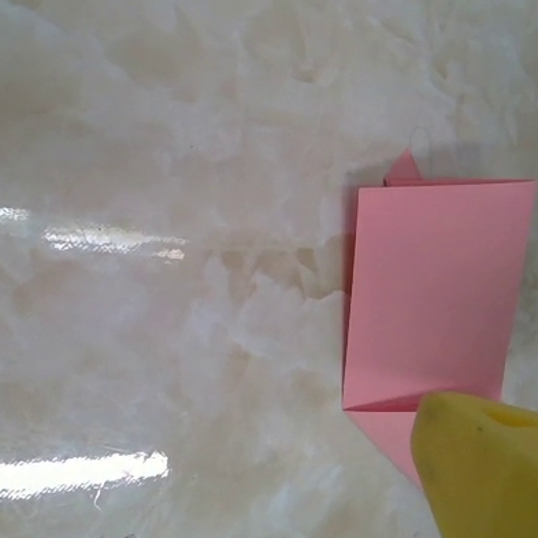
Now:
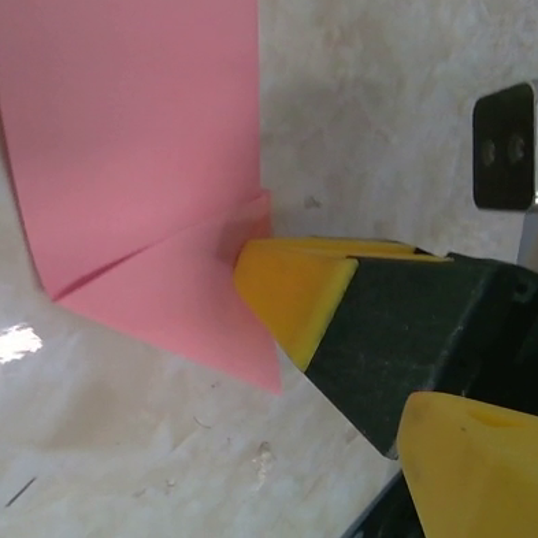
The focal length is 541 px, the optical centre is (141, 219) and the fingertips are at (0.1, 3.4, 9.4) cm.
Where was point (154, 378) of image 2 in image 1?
[378, 512]
